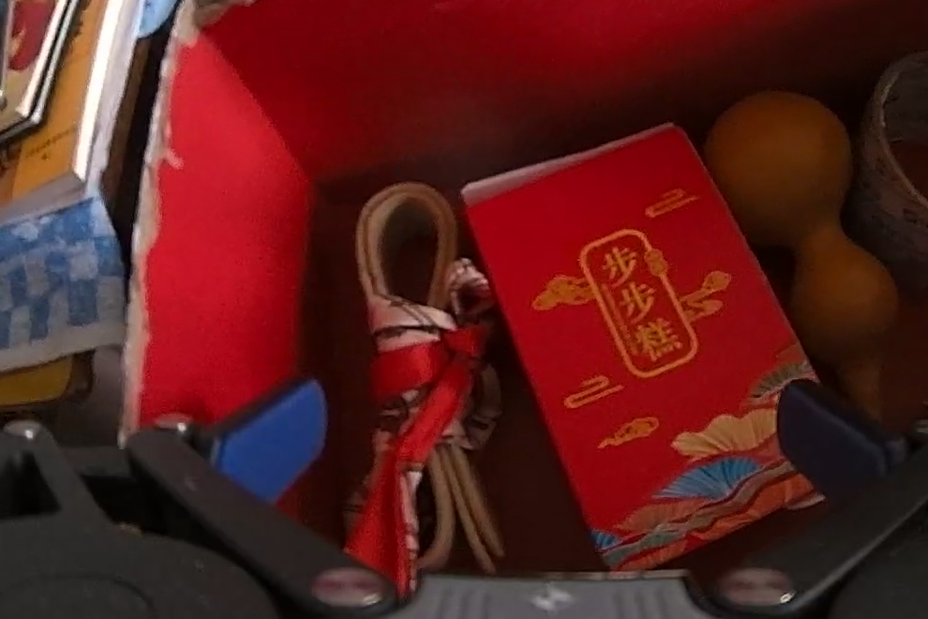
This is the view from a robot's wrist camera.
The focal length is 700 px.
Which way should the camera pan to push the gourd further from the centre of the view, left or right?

left

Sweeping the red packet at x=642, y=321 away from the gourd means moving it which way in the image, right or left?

left

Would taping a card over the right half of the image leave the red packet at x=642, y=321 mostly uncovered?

no

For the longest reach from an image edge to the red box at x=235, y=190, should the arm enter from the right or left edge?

right

